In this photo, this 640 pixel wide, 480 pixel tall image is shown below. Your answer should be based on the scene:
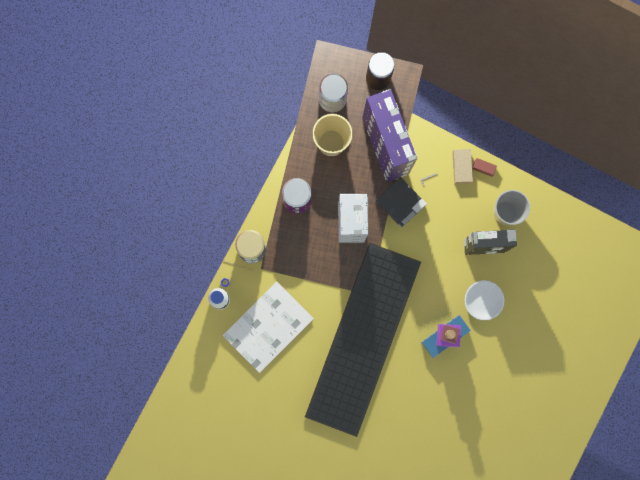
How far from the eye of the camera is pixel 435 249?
282.1 cm

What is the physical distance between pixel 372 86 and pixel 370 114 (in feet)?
0.581

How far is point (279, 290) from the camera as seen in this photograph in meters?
2.793

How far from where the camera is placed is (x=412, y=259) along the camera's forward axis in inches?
110.26

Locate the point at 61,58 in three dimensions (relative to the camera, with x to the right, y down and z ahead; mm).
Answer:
(-816, -573, 3772)

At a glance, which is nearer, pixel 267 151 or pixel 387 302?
pixel 387 302

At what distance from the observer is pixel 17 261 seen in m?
3.701

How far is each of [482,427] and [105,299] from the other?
55.44 inches

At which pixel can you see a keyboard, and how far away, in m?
(363,339), 2.779 m

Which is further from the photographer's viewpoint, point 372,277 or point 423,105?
point 423,105

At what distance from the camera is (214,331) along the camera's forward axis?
2.794 m

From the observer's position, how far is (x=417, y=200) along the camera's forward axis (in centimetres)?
280.2

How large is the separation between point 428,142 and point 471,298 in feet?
1.262

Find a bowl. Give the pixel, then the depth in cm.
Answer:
[484, 300], 280.5 cm

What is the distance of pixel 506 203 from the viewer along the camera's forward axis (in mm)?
2831

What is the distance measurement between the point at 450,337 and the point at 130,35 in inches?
66.11

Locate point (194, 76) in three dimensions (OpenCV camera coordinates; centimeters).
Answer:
(-39.6, -51.6, 377.1)

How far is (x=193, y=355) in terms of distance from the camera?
278.7 cm
